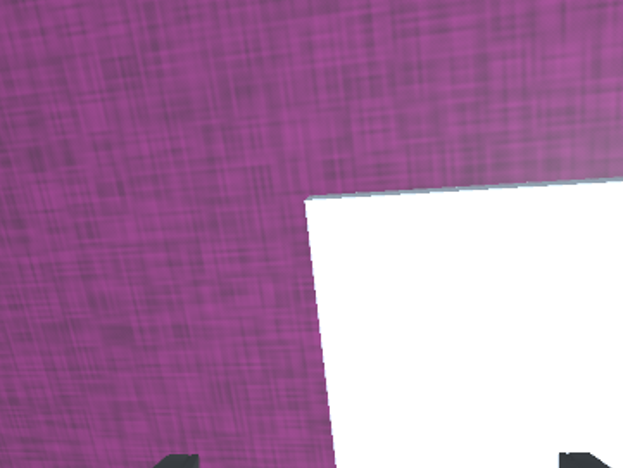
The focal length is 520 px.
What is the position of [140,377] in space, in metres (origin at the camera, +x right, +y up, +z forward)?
(-0.064, -0.054, 0.201)

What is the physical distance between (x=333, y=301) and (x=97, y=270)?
0.286 ft

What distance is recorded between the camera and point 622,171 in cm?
14.2

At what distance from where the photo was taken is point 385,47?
0.15 m

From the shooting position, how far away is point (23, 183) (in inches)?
7.37

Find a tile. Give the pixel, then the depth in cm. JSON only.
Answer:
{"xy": [499, 332], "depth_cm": 15.8}

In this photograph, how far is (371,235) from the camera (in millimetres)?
158

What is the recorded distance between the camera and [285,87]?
157mm

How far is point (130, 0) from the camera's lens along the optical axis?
160 millimetres

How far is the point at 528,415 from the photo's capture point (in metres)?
0.16

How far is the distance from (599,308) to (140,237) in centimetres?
14.9

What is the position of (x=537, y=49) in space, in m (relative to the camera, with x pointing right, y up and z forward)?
(0.062, 0.051, 0.138)

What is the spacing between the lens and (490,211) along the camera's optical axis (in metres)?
0.15
